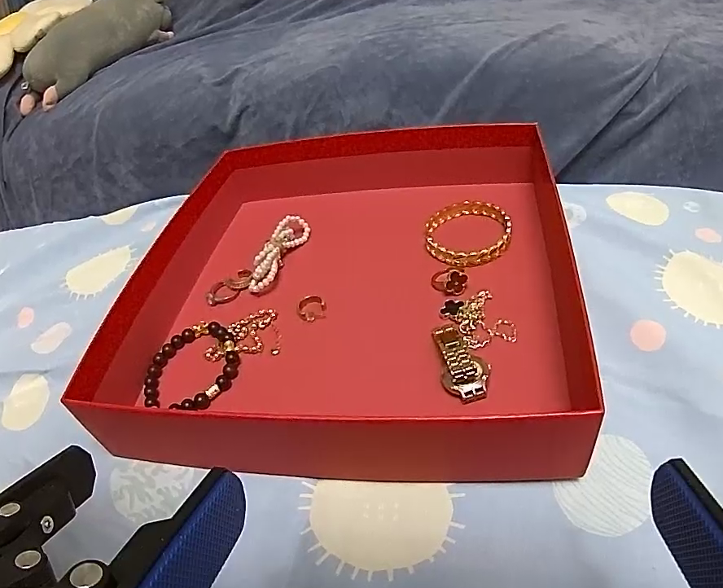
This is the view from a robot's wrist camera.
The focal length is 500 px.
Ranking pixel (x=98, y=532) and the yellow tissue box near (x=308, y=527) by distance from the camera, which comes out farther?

This photo doesn't show any yellow tissue box.

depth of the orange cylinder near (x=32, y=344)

I can't see the orange cylinder here.

